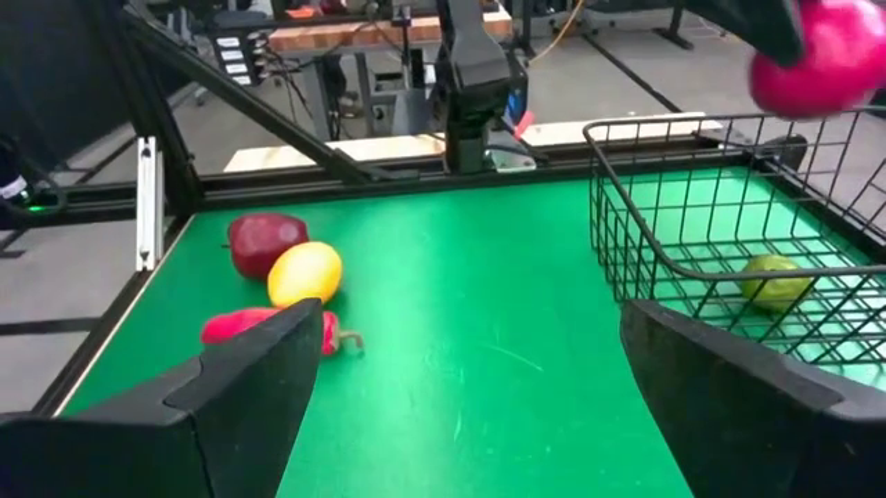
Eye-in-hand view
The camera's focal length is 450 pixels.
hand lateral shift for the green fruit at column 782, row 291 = Right 25 centimetres
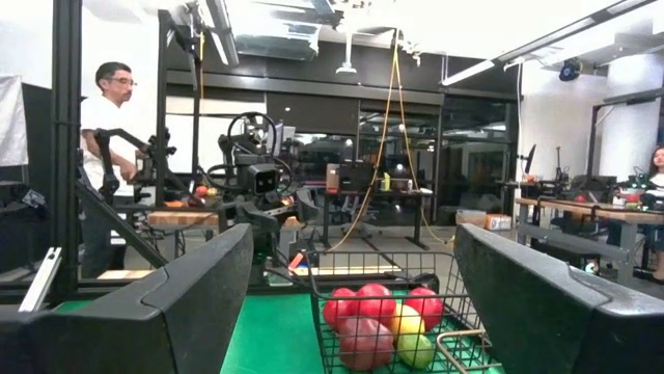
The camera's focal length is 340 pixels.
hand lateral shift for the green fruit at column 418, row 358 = Right 11 centimetres
